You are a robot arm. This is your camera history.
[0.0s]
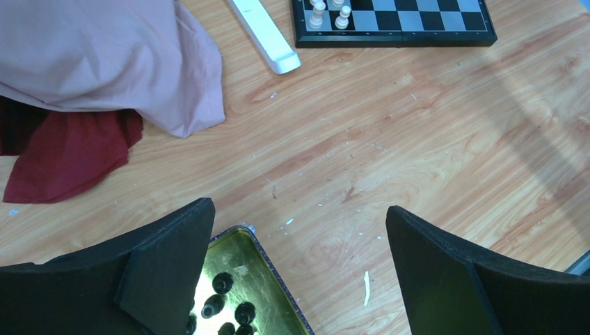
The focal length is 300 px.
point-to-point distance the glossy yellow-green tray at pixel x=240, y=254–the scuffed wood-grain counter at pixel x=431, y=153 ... 25.5 centimetres
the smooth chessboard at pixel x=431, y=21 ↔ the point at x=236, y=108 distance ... 29.2 centimetres
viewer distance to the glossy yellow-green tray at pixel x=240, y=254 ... 30.4 centimetres
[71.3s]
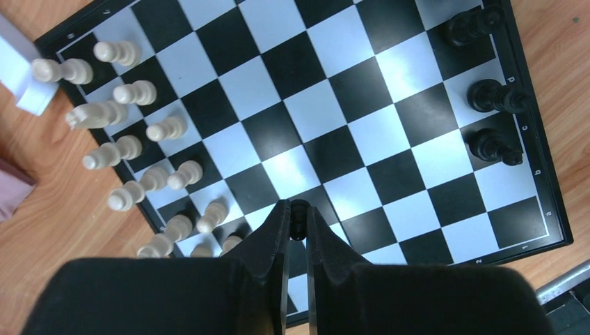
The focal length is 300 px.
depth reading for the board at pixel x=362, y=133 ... 19.7 centimetres
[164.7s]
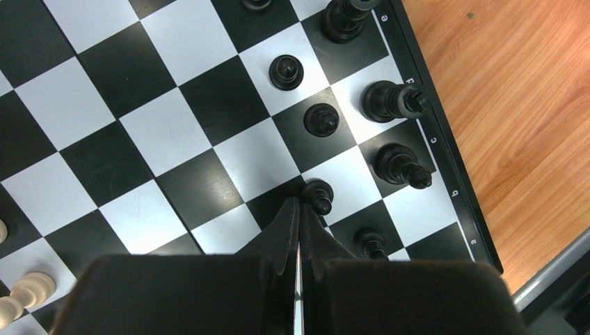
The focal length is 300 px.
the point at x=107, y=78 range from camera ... 13.5 centimetres
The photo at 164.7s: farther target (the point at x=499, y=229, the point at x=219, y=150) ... The point at x=499, y=229
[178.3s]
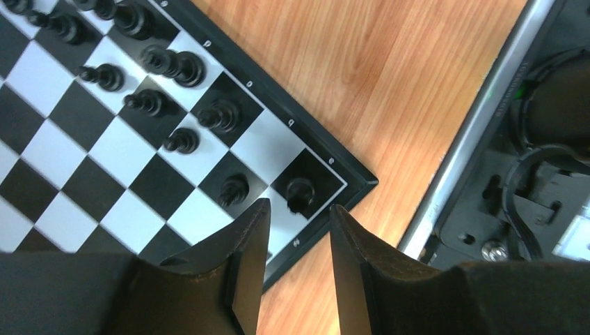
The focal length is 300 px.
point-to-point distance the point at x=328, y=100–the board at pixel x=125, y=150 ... 12.7 centimetres
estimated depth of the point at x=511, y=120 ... 16.9 centimetres
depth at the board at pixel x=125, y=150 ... 18.0 centimetres
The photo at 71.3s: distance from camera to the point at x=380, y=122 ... 19.4 centimetres
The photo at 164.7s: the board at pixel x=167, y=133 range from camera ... 14.1 centimetres
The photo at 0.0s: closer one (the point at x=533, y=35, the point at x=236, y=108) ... The point at x=236, y=108
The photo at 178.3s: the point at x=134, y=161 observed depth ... 18.2 centimetres
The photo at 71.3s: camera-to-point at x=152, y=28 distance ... 19.3 centimetres
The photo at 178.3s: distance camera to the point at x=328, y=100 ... 18.4 centimetres
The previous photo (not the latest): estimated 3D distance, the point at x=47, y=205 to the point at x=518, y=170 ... 25.5 centimetres
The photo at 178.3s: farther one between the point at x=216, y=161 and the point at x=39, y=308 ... The point at x=216, y=161
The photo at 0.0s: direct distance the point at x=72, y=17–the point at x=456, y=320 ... 33.8 centimetres
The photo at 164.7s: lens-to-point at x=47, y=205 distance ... 14.4 centimetres
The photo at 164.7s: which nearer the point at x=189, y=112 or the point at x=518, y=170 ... The point at x=189, y=112
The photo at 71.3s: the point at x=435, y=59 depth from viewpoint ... 17.9 centimetres
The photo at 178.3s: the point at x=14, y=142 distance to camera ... 18.4 centimetres
